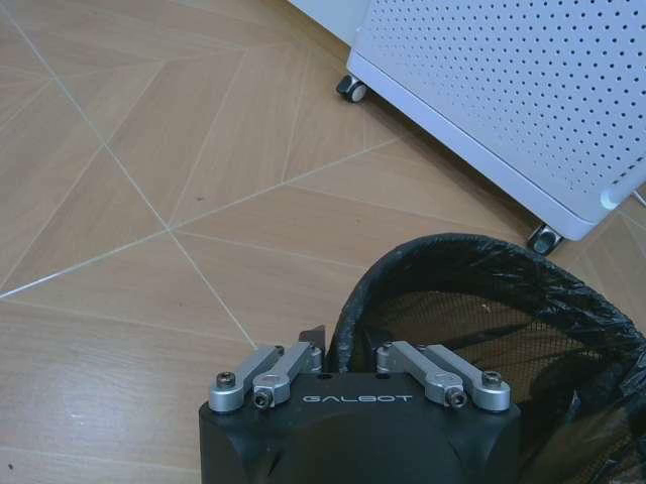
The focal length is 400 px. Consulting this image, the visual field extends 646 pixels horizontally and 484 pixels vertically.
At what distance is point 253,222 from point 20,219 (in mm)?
299

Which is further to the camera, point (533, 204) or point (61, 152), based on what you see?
point (533, 204)

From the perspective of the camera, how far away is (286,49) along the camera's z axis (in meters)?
0.912

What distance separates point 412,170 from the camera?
74.6 cm

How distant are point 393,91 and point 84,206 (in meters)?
0.561

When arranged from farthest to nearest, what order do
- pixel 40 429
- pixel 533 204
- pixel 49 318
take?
pixel 533 204
pixel 49 318
pixel 40 429

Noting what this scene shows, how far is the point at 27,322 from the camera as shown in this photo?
43.5 cm

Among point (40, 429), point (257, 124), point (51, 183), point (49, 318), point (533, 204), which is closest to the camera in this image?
point (40, 429)

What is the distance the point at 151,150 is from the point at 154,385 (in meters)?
0.379

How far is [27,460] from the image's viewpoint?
14.27 inches

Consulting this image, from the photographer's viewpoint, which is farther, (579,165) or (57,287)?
(579,165)

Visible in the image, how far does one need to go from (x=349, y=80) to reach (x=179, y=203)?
0.447 m

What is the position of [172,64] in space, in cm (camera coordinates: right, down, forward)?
(-30.3, -36.7, 78.4)

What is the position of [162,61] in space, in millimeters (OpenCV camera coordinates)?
(-322, -372, 782)

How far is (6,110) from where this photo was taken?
0.619 meters

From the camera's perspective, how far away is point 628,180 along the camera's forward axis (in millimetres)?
550

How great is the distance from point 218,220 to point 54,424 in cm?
30.6

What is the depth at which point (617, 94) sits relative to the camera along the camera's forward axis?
50.7 cm

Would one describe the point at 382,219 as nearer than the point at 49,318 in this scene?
No

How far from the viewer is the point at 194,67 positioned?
0.794m

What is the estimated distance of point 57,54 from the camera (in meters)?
0.728

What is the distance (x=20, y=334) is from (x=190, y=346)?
177 mm

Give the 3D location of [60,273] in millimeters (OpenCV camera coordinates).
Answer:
(-319, 30, 476)
